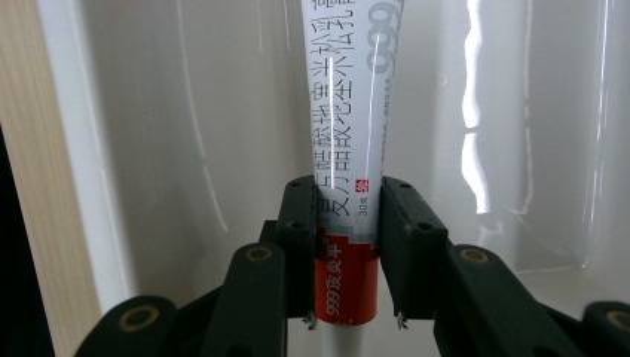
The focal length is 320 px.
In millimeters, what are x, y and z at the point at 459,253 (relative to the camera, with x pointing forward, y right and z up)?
(69, 31, -16)

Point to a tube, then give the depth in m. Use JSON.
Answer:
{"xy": [349, 149], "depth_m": 0.086}

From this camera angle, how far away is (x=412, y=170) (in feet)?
0.568

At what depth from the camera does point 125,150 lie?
7.35 inches

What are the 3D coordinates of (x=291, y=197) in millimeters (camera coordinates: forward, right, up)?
(88, -6, -5)

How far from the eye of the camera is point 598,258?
17.2cm

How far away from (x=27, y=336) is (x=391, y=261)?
0.376 m

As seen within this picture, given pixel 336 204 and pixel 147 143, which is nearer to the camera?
pixel 336 204

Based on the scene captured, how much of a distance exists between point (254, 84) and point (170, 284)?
0.132m

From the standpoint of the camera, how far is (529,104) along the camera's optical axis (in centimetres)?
16.2

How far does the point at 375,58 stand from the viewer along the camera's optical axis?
8.1 cm

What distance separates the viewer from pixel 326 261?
0.303ft

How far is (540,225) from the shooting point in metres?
0.172

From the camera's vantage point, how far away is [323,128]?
0.284 ft

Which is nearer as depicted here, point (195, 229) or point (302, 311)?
point (302, 311)

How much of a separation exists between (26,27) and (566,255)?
0.323m

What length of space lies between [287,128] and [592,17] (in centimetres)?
15.7

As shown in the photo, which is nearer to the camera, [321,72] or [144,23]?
[321,72]
